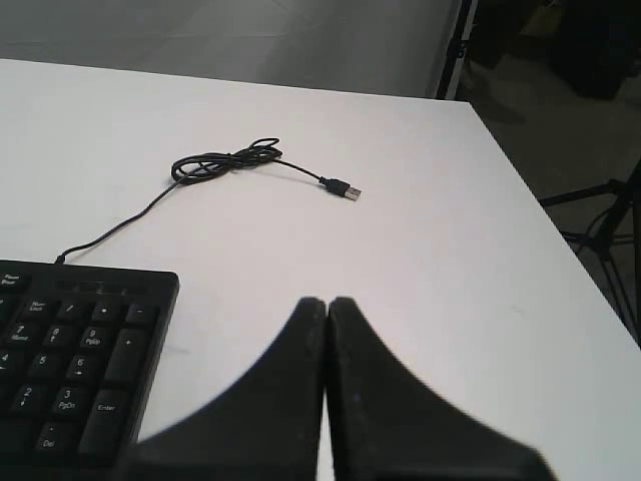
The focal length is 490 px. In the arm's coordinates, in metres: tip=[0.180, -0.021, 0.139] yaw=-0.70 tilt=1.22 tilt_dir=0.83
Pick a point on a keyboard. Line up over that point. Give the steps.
Keyboard: at (70, 351)
Where the gripper would land: below the picture
Gap right in the picture ~ -0.117 m
Gap up in the picture ~ 0.087 m
Picture right, in the arm's axes = (cos(yaw), sin(yaw)) = (cos(-0.70), sin(-0.70)) = (0.765, -0.644)
Picture up, in the arm's axes = (-sin(yaw), cos(yaw)) = (0.644, 0.765)
Move = gap right * picture right + gap up * picture up = -0.117 * (0.765, -0.644) + 0.087 * (0.644, 0.765) = (-0.033, 0.142) m
New position = tip + move = (0.180, -0.021) + (-0.033, 0.142) = (0.147, 0.121) m
Length of the move = sqrt((-0.033)**2 + 0.142**2) = 0.146 m
Lined up before the move (within 0.02 m)? 0.146 >= 0.02, so no
